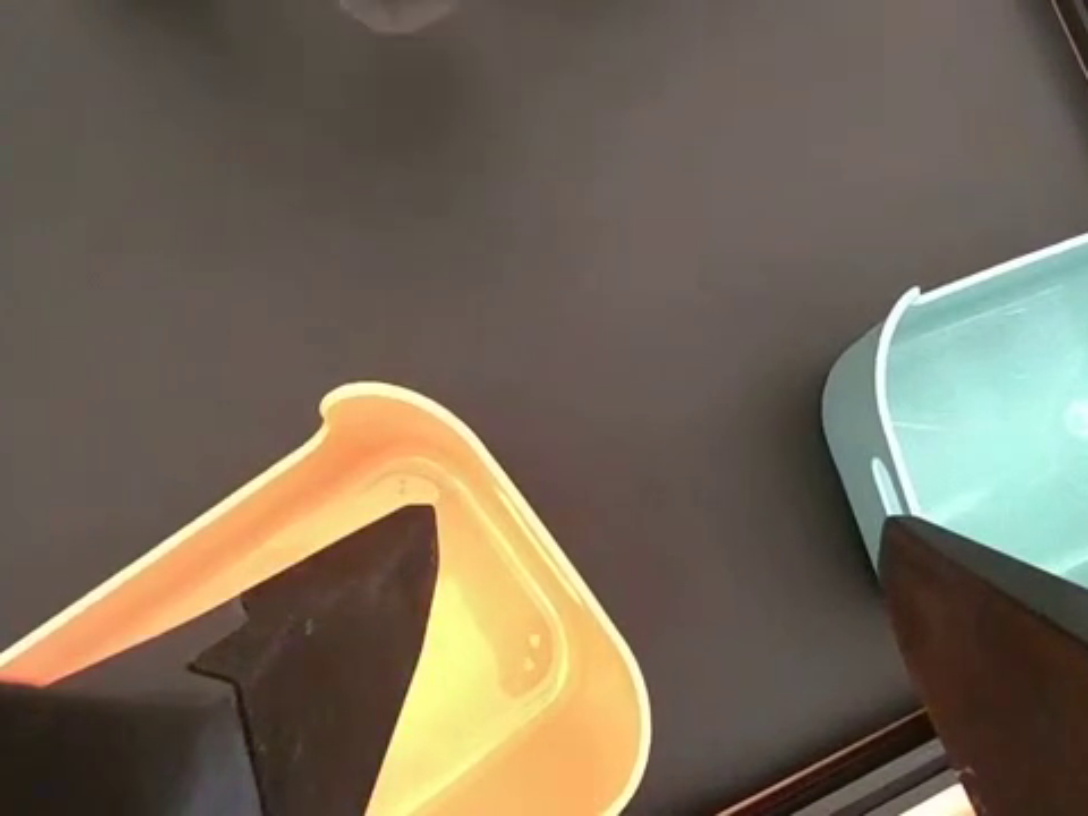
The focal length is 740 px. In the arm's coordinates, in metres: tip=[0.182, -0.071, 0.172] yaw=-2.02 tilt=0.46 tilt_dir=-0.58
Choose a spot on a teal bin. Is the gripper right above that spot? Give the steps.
Teal bin: at (1071, 406)
Spot straight below the gripper: (593, 504)
Offset right in the picture ≈ 0.204 m
Offset up in the picture ≈ 0.042 m
Picture right, in the arm's axes = (cos(yaw), sin(yaw)) = (cos(-2.02), sin(-2.02)) = (-0.434, -0.901)
Picture up, in the arm's axes = (-sin(yaw), cos(yaw)) = (0.901, -0.434)
Move = offset right × picture right + offset up × picture up = 0.204 × (-0.434, -0.901) + 0.042 × (0.901, -0.434) = (-0.051, -0.202) m
New position = tip + move = (0.182, -0.071) + (-0.051, -0.202) = (0.131, -0.273) m
Length of the move = √((-0.051)² + (-0.202)²) = 0.208 m
Lined up (within 0.02 m)? 0.208 ≥ 0.02, so no
